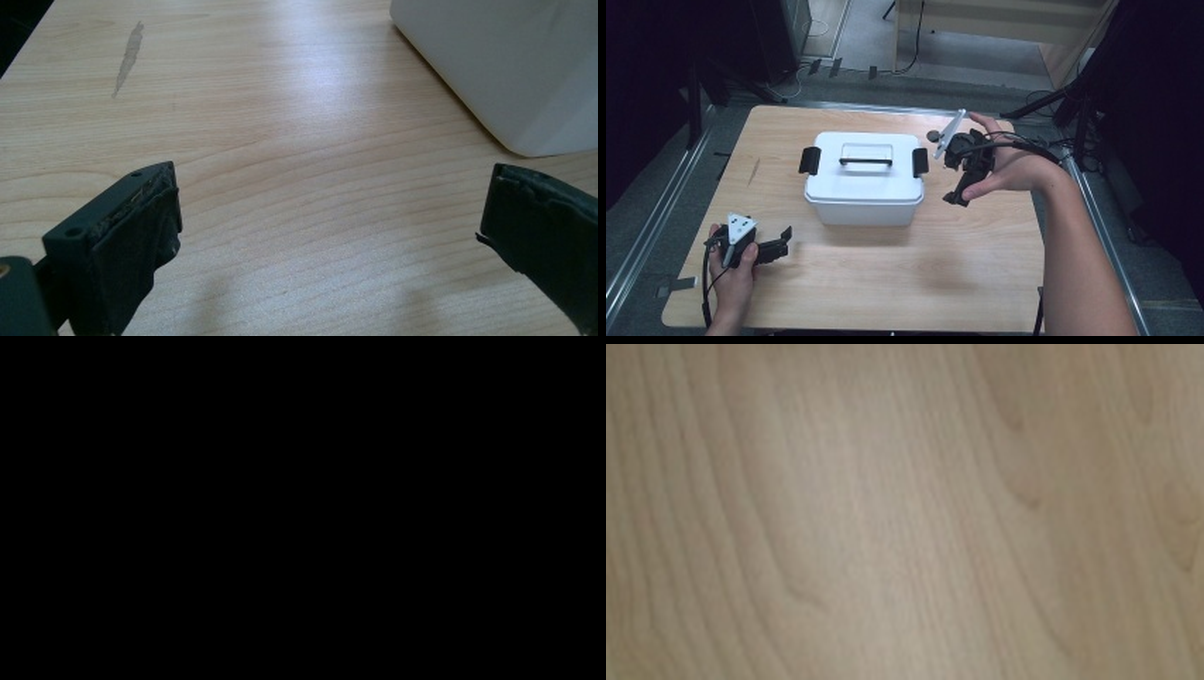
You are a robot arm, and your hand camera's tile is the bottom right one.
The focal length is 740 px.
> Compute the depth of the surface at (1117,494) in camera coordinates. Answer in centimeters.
It's roughly 32.7 centimeters from the lens.
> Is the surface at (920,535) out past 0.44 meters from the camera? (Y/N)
N
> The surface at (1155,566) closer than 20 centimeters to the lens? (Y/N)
N
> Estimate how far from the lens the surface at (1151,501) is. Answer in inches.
Depth: 13.1 inches.
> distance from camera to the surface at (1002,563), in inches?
Somewhere near 12.4 inches.
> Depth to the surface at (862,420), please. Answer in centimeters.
The camera is 29.0 centimeters from the surface at (862,420).
